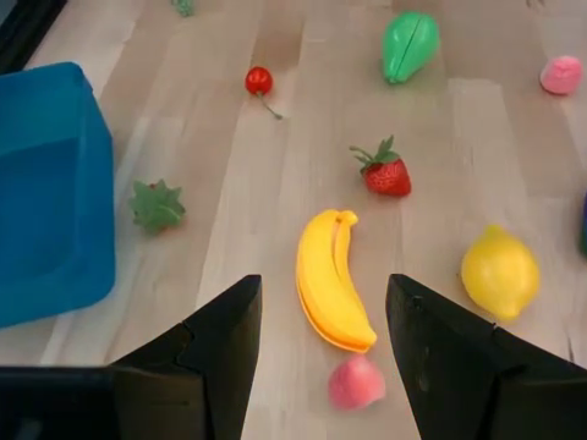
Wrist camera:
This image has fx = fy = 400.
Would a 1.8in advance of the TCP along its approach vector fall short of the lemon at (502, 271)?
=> yep
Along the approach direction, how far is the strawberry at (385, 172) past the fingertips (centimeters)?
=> 18.5
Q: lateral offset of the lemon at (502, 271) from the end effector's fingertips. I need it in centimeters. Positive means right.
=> 11.2
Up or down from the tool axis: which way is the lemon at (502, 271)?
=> down
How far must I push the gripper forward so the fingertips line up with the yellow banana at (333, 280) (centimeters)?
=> 11.6
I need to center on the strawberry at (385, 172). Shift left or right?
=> right
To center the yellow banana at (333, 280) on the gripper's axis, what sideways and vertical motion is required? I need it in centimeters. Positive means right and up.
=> 1.5, -5.8
